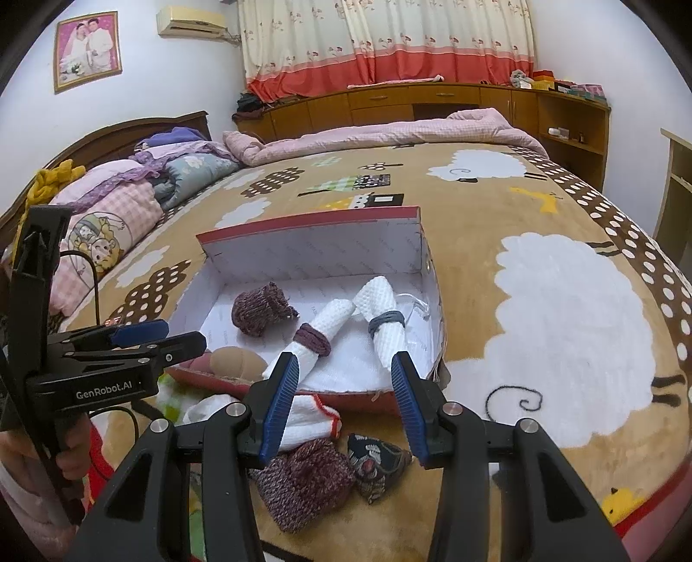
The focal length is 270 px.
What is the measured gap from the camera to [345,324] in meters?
0.264

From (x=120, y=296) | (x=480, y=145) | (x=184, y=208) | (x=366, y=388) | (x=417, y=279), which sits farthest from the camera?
(x=184, y=208)

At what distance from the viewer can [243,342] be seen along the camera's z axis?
0.908 feet

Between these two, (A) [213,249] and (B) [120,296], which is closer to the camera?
(A) [213,249]

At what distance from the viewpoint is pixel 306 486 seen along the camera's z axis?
13.5 cm

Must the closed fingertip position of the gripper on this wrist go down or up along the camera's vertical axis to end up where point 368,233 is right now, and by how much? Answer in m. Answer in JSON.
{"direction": "up", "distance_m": 0.095}

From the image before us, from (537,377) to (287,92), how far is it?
2915 mm

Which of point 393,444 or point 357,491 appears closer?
point 357,491

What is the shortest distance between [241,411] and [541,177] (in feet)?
2.465

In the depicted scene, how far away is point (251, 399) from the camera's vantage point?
8.4 cm

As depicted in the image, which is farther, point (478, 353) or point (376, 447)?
point (478, 353)

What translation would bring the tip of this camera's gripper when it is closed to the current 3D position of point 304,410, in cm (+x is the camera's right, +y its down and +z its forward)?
(-2.9, 4.2, 3.2)

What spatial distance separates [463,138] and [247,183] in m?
0.863

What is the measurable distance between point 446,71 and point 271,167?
208.0 cm

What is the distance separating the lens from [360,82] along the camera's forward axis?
192.4cm

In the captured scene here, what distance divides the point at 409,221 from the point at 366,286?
0.076 m

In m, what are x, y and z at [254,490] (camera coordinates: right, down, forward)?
(-0.074, 0.162, 0.162)

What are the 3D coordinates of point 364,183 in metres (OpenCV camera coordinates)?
(0.044, -0.265, 0.617)

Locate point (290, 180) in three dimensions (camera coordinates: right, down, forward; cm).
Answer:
(-17.6, -34.8, 78.1)

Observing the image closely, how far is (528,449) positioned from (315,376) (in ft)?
0.631

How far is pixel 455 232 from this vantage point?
0.366 meters

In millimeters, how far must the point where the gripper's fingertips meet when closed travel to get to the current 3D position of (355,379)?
95

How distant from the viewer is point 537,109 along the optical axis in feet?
4.201

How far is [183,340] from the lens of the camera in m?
0.159

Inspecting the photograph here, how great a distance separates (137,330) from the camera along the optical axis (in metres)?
0.177

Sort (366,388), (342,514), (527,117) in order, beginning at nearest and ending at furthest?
1. (342,514)
2. (366,388)
3. (527,117)

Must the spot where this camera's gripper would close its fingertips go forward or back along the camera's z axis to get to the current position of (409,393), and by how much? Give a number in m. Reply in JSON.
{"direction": "back", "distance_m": 0.042}
